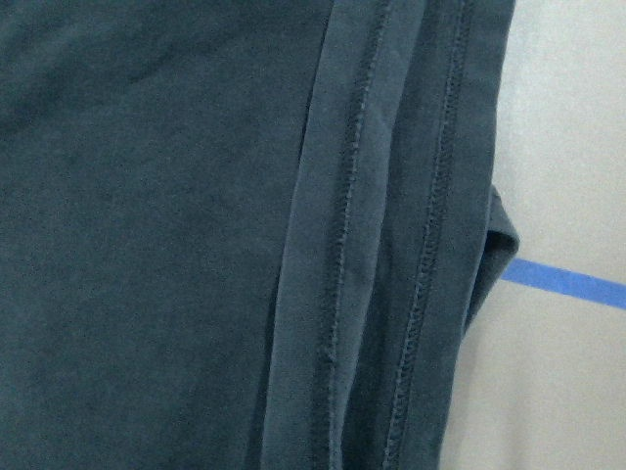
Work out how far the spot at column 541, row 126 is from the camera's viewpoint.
19.0 cm
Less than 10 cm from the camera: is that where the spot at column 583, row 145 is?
nope
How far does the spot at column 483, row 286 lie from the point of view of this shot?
17.0 cm
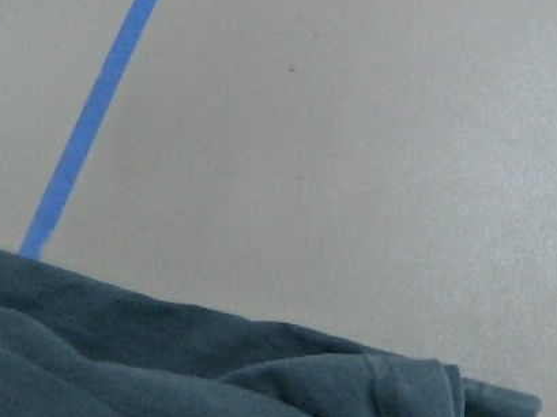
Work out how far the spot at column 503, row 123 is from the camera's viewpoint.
25.6 cm
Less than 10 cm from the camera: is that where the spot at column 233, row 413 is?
nope
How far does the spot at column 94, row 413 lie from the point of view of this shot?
19.0 cm
